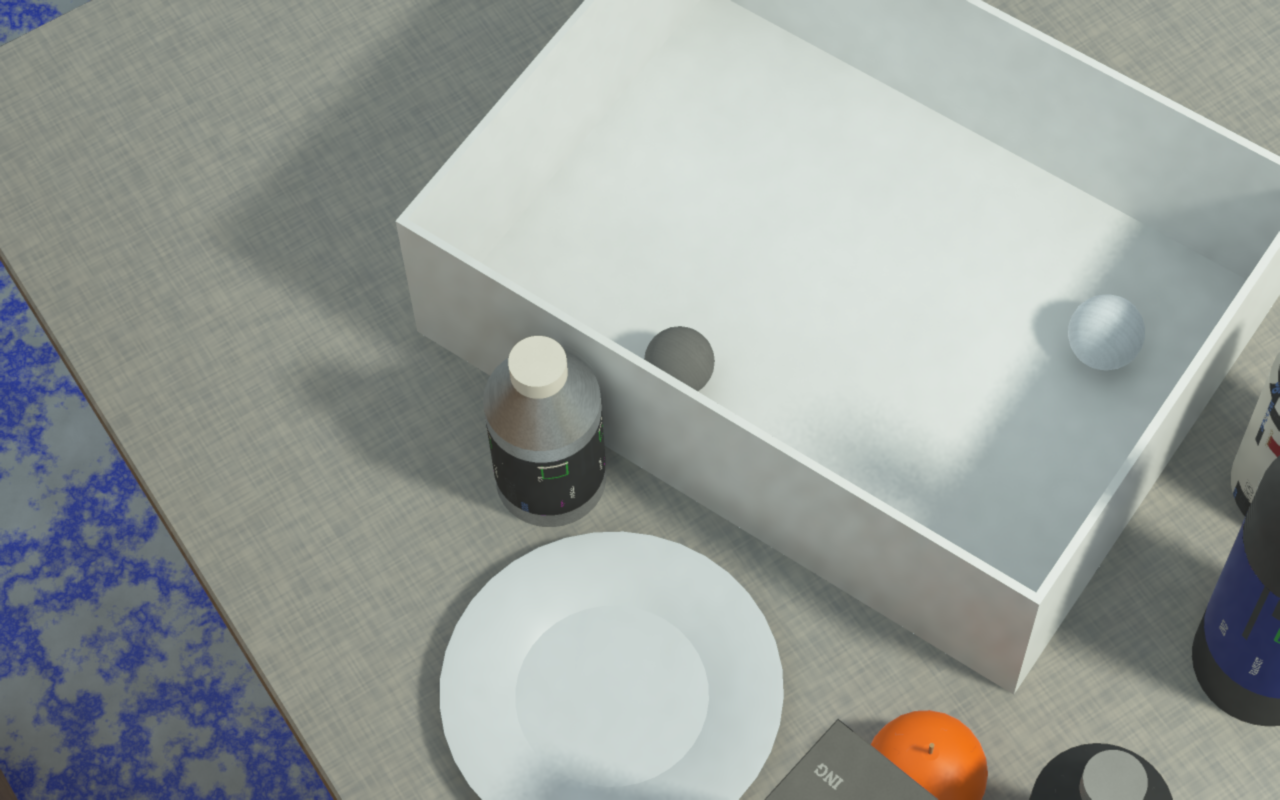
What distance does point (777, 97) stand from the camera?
5.138 ft

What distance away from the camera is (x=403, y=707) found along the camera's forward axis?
4.556 ft

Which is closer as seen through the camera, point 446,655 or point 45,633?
point 446,655

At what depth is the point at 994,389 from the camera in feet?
4.82

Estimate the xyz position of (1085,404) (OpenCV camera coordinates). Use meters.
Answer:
(0.252, 0.003, 1.463)

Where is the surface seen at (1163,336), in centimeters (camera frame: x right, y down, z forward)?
(30.0, -3.6, 148.2)

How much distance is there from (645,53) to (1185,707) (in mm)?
508

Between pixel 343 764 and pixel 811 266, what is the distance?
39.8cm

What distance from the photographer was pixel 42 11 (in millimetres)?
2564

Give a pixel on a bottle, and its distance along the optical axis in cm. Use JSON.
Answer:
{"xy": [545, 433], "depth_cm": 135.0}

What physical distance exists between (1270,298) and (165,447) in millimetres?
631

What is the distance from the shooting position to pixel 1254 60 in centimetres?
157.5

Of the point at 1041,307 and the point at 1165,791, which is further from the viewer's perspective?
the point at 1041,307

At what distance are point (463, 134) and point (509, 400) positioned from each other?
26.9 cm

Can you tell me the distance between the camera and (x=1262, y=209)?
143.7 centimetres

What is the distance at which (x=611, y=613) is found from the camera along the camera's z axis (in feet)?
4.62

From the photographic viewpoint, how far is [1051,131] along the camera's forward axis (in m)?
1.50

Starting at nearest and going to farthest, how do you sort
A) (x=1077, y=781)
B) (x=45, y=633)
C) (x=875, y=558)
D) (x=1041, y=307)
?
(x=1077, y=781)
(x=875, y=558)
(x=1041, y=307)
(x=45, y=633)
